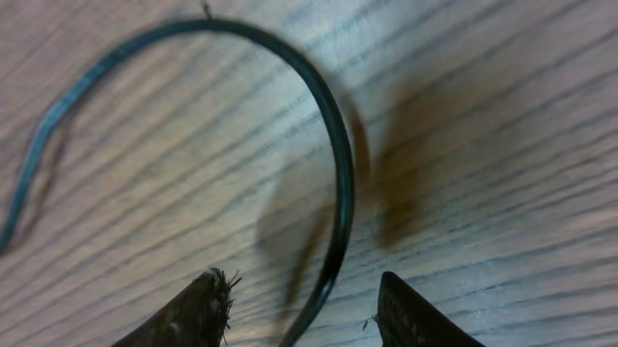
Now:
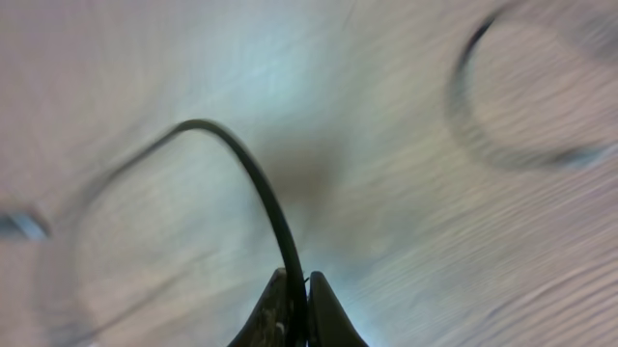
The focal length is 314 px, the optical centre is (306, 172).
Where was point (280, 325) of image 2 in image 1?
on the gripper
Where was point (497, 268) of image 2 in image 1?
out of view
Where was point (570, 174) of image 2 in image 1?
out of view
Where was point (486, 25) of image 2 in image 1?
out of view
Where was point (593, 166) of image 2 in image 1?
out of view
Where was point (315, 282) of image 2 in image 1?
on the gripper
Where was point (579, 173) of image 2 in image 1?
out of view
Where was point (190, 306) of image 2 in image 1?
out of view
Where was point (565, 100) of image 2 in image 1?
out of view
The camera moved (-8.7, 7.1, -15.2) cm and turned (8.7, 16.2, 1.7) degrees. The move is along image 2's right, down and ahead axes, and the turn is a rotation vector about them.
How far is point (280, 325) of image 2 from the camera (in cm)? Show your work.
Match in image 1: it moves with the camera, so can't triangulate
Estimated depth ≈ 6.2 cm
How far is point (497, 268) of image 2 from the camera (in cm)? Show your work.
Match in image 1: out of view, so can't triangulate
Estimated depth ≈ 27.6 cm
